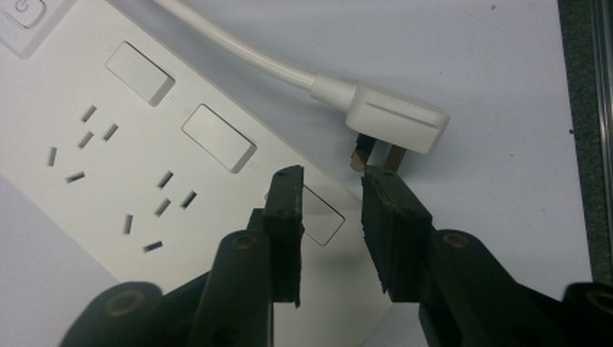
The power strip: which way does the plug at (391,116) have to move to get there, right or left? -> left
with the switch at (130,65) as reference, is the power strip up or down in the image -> down
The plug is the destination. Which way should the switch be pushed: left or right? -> right
